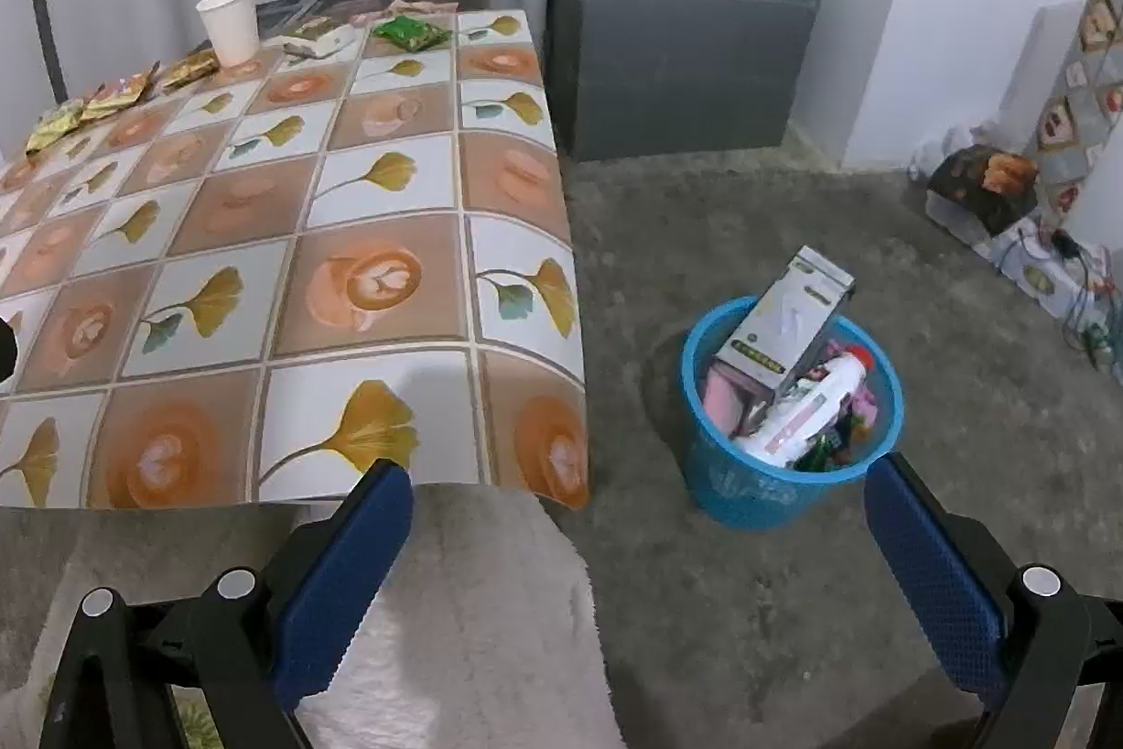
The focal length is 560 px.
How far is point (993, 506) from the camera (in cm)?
72.6
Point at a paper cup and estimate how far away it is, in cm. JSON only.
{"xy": [231, 19], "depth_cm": 39.2}
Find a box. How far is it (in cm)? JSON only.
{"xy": [770, 350], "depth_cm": 56.9}
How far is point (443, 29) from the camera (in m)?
0.48
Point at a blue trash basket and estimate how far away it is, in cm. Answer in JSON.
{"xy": [750, 494], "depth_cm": 56.3}
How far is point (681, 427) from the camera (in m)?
0.76
